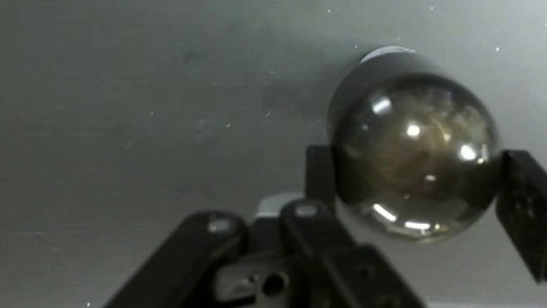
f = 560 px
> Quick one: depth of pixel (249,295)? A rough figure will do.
about 12 cm
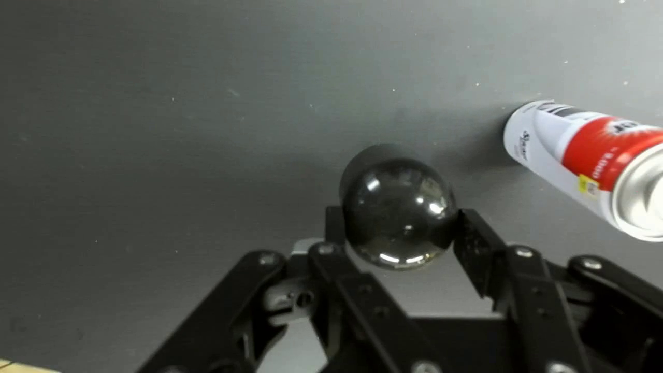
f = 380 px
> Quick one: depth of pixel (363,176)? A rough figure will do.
about 16 cm
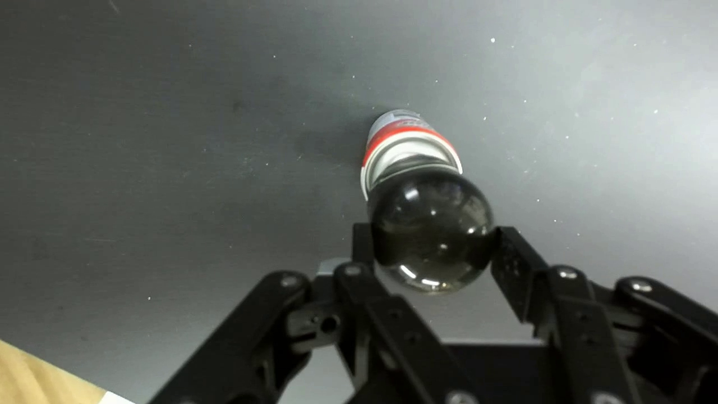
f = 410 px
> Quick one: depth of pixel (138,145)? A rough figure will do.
about 36 cm
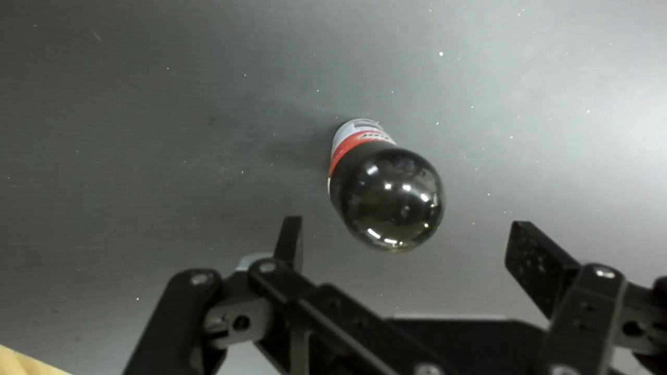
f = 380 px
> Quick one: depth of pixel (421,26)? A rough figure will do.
about 33 cm
